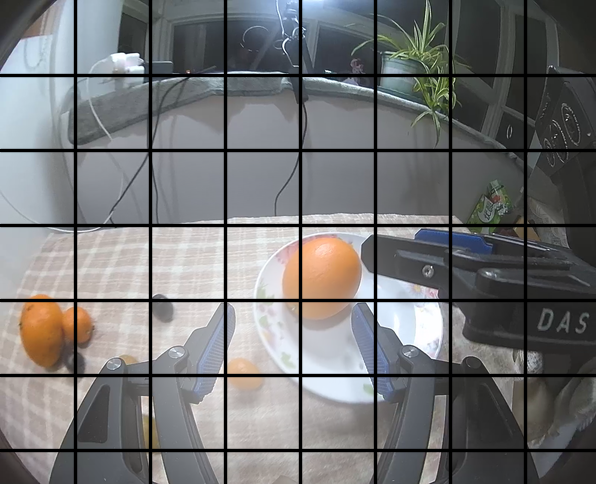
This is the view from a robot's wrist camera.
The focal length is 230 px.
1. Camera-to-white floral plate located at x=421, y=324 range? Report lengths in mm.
185
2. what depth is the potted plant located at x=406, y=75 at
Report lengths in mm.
364
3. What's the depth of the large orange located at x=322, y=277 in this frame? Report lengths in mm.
170
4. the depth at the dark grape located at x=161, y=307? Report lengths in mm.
178
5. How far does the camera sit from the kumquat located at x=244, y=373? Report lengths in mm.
147
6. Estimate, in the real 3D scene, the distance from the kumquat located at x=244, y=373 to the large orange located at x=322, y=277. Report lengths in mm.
93
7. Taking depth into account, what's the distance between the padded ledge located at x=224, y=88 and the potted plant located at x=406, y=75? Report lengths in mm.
402
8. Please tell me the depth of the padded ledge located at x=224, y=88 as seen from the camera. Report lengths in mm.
284
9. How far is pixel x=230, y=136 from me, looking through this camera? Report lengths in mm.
361
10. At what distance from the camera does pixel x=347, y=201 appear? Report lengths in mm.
520
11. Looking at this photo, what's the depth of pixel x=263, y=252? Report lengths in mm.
268
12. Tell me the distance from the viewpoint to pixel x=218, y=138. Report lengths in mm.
359
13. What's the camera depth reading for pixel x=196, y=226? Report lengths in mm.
288
